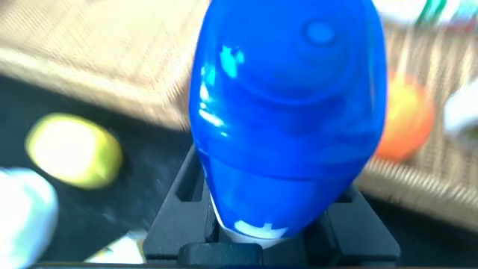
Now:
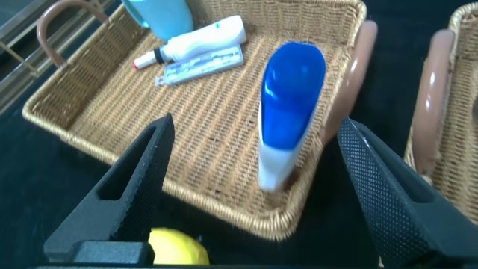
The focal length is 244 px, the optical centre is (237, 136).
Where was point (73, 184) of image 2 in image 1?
out of view
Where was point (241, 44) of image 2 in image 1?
out of view
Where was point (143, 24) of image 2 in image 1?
out of view
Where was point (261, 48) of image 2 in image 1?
out of view
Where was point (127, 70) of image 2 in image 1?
out of view
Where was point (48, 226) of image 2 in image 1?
out of view
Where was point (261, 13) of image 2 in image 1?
out of view
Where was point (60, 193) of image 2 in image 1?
out of view
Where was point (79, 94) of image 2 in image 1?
out of view
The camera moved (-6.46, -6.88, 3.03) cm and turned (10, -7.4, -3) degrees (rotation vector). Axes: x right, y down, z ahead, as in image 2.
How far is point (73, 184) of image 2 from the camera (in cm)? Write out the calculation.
Match in image 1: out of view, so can't triangulate
Estimated depth ~ 34.1 cm
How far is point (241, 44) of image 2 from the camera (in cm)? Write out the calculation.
Match in image 1: out of view, so can't triangulate
Estimated depth ~ 39.5 cm
